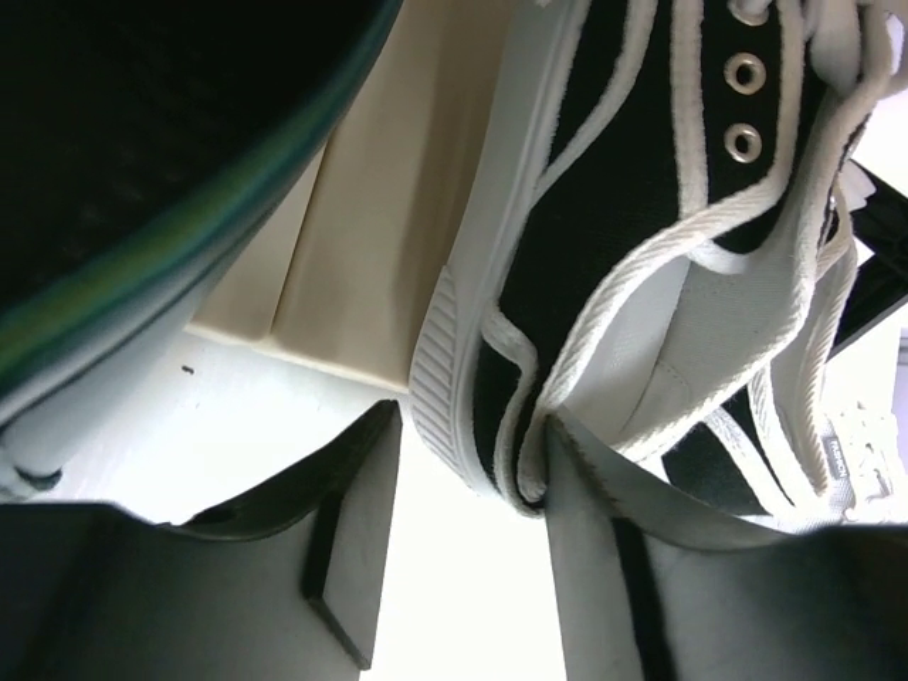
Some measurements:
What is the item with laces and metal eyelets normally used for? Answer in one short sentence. It is worn on the foot for walking.
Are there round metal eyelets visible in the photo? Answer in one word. Yes
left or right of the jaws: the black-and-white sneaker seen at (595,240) right
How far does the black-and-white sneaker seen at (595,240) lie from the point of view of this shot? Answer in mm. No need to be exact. approx. 122 mm
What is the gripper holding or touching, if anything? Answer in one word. Sneaker
